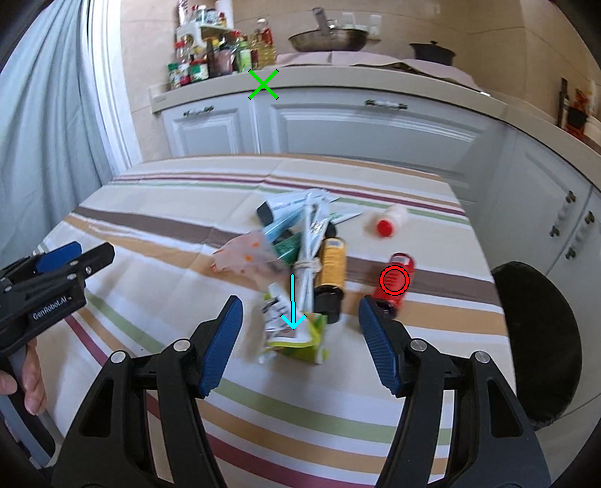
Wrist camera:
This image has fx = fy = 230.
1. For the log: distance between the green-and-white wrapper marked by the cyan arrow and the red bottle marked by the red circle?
3.3 inches
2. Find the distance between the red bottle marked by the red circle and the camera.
6.2 inches
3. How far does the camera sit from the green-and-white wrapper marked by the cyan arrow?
4.8 inches
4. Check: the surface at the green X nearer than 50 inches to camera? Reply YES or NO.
YES
